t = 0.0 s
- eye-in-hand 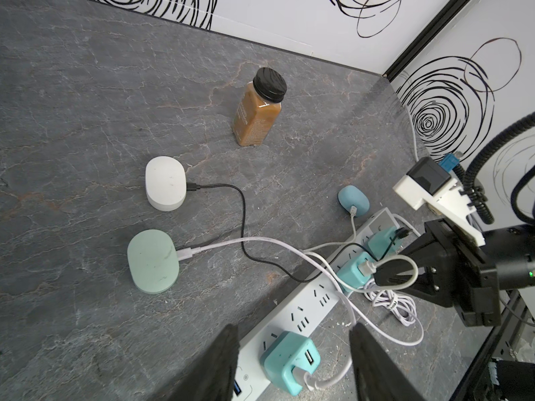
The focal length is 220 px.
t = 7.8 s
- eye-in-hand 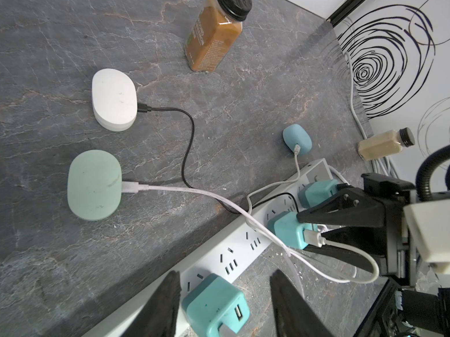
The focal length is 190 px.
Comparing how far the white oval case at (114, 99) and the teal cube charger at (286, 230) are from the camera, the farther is the teal cube charger.
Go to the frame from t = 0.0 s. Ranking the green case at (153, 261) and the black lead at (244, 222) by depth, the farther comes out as the black lead.
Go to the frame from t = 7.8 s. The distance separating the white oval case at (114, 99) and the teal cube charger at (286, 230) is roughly 238 millimetres.
